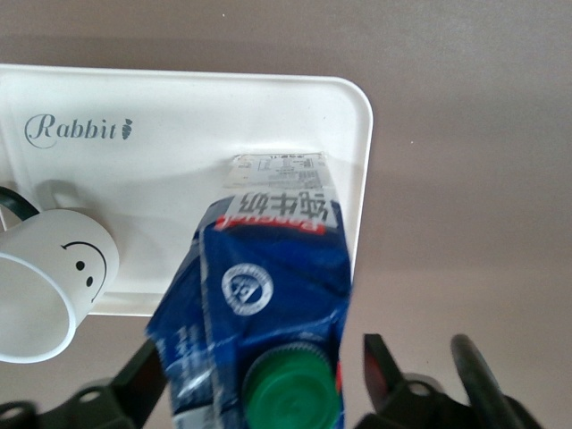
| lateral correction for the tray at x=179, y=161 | left |
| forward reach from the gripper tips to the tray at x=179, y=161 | 0.131 m |
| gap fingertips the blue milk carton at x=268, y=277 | 0.059 m |
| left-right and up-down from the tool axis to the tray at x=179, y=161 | 0.077 m left and 0.090 m up |
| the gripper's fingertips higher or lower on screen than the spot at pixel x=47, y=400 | higher |
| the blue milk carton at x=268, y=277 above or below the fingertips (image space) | above |
